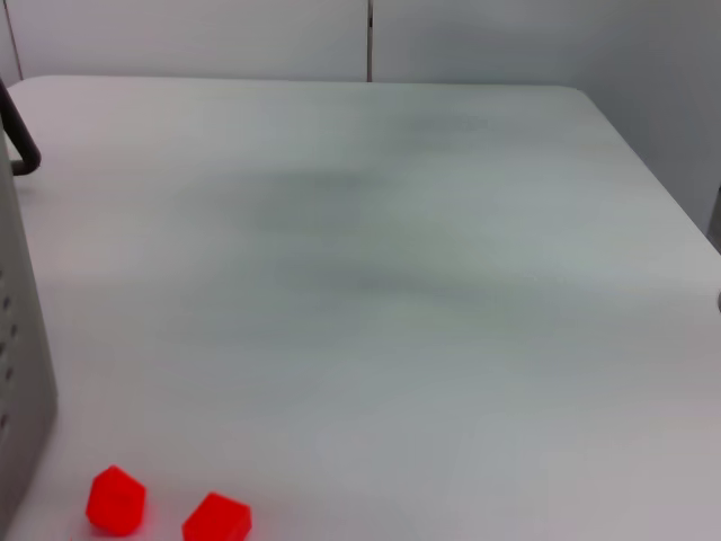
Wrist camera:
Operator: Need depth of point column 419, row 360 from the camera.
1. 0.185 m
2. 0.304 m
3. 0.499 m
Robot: 2
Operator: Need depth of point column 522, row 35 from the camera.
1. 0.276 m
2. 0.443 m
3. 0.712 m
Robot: 3
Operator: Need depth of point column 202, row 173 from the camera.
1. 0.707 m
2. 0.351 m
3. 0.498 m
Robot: 3
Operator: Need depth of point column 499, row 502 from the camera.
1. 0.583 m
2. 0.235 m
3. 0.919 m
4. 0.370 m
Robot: 2
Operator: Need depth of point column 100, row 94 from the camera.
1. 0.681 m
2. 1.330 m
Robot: 1
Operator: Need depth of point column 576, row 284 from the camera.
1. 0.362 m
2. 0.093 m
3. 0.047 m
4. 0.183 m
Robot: 1
